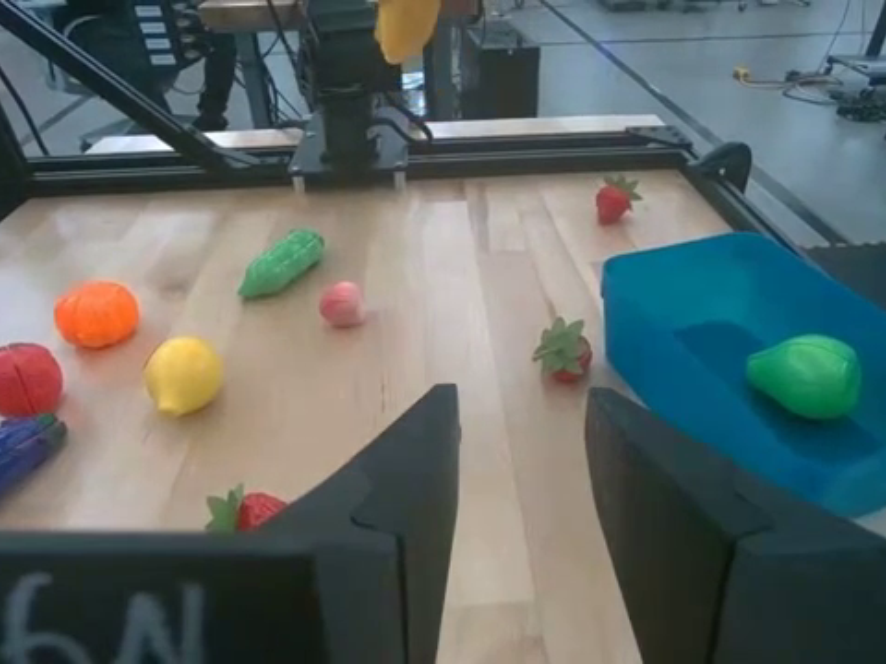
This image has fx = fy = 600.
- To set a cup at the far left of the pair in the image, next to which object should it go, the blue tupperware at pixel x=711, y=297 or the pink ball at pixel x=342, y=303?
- The pink ball.
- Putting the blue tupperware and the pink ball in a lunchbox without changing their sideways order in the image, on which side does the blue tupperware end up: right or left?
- Right.
